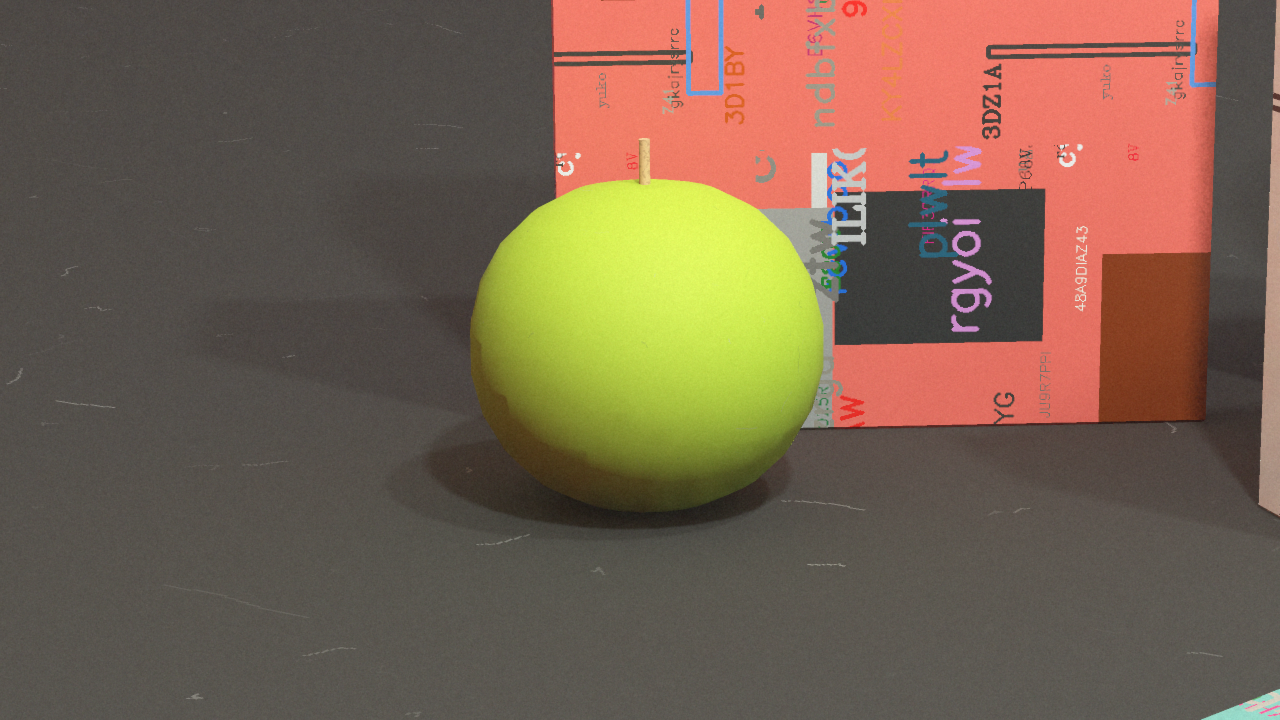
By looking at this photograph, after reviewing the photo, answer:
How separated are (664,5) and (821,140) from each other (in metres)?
0.050

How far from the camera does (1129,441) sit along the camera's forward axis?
826 millimetres

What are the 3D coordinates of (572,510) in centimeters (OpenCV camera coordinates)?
(-1.5, 3.4, 77.5)

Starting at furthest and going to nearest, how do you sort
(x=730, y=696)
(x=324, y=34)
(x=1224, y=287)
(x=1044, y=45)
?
(x=324, y=34)
(x=1224, y=287)
(x=1044, y=45)
(x=730, y=696)

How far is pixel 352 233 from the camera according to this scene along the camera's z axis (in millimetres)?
1071

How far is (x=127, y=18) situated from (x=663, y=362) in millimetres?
837

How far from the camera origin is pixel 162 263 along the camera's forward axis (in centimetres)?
103.1

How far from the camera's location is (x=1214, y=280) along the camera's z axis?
0.994 meters

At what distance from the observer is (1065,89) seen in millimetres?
820

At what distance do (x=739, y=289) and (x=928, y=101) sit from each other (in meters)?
0.104

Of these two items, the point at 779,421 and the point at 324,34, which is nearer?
the point at 779,421

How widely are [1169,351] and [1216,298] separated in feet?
0.458

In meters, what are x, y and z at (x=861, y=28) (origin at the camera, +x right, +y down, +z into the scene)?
(0.053, -0.079, 0.815)

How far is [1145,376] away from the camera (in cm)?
83.9

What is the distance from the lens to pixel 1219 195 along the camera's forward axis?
111.4 centimetres

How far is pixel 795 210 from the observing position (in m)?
0.825

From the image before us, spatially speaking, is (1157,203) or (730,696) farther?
(1157,203)

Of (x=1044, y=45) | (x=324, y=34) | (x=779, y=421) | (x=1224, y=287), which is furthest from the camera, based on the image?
(x=324, y=34)

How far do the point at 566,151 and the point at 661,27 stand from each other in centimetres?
3.8

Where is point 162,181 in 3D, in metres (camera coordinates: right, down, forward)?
(-0.162, -0.061, 1.156)

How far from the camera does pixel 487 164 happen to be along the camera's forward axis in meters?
1.179
